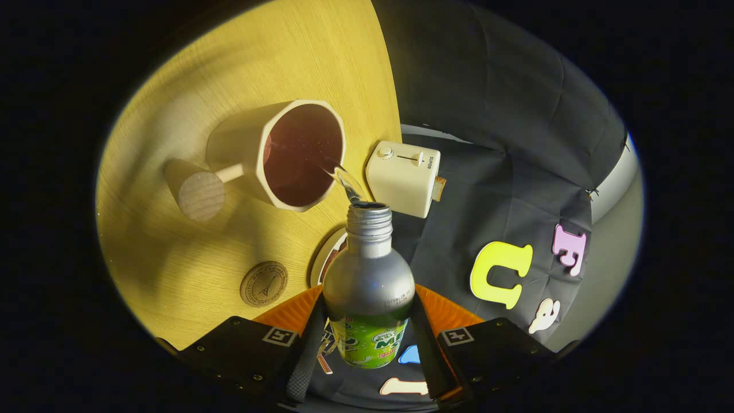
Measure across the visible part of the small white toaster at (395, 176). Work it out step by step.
True size ≈ 16.1 cm
Edges: (364, 170), (434, 185)
Size in pixels = √((434 − 364)² + (185 − 170)²) = 72 px
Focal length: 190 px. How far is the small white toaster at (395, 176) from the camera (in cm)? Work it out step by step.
Distance from the camera = focal length × true size ÷ size in pixels = 190 × 16.1 ÷ 72 = 42.5 cm
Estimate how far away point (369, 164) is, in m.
0.419
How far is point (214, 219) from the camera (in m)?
0.144
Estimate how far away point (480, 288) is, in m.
0.599
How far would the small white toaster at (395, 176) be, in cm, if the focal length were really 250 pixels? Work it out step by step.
Distance from the camera = focal length × true size ÷ size in pixels = 250 × 16.1 ÷ 72 = 55.9 cm
